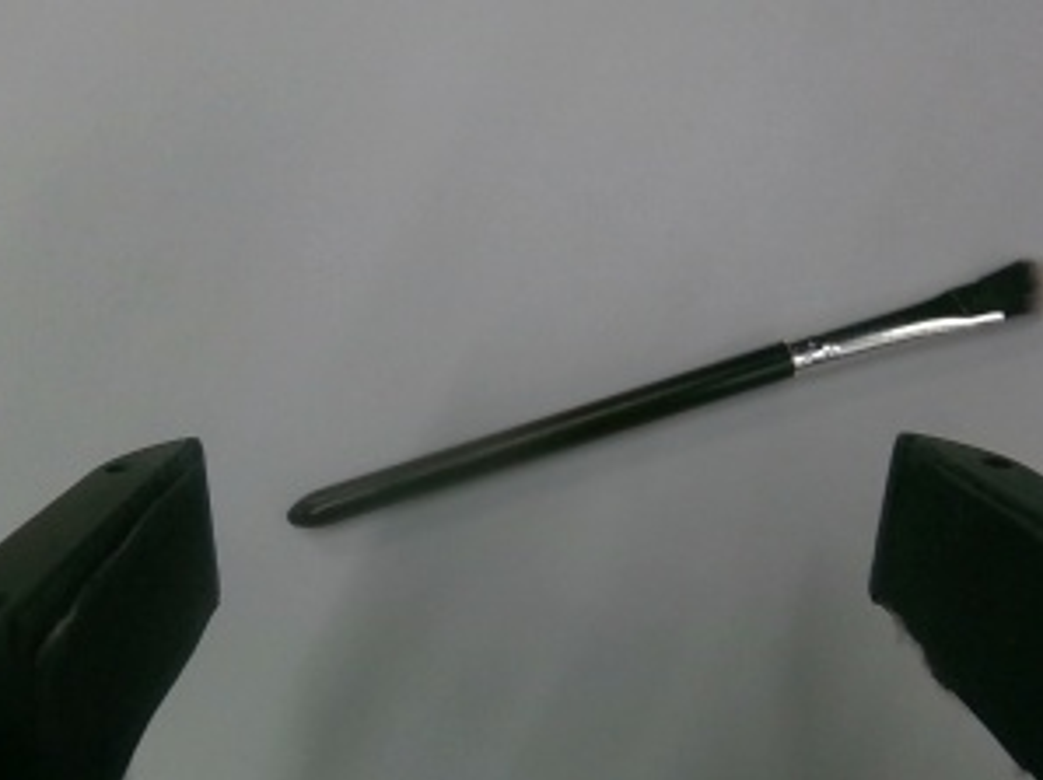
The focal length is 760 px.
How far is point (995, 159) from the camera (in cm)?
15.2
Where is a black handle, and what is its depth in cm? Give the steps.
Position in the image: (750, 372)
Endpoints: (292, 516), (789, 358)
Size in pixels = sqrt((789 - 292)**2 + (516 - 358)**2) = 522 px
Physical size ~ 10.4 cm
Distance = focal length * physical size / size in pixels = 760 * 10.4 / 522 = 15.1 cm
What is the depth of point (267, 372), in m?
0.162
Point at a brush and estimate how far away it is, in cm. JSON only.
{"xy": [1002, 295], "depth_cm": 14.7}
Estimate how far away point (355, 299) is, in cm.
16.2
